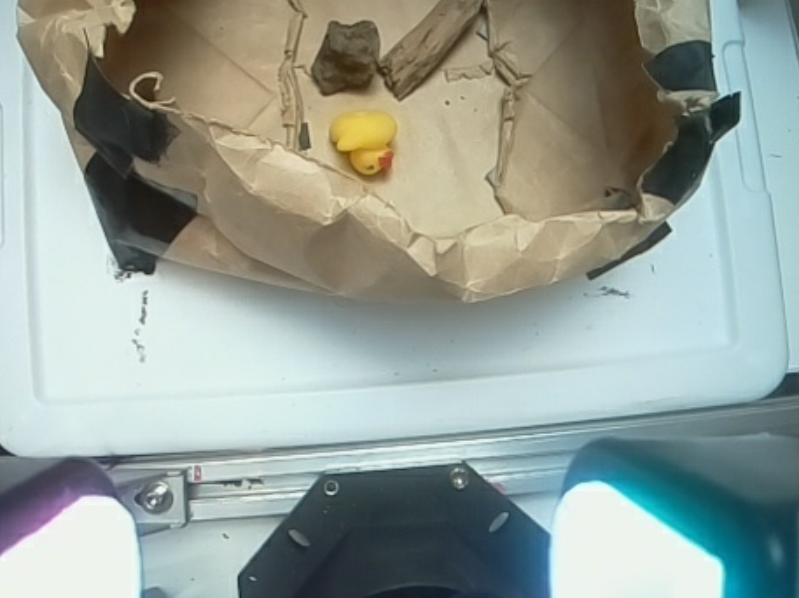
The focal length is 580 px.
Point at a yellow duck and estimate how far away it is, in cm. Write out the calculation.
Location: (361, 133)
Opposite edges: (362, 112), (362, 173)
Size in the image = 173 - 112 = 61 px
True size: about 3.0 cm
Distance = focal length * true size / size in the image = 580 * 3.0 / 61 = 28.5 cm
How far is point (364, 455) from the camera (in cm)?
28.8
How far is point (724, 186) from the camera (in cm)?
29.1
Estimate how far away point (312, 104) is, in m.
0.304
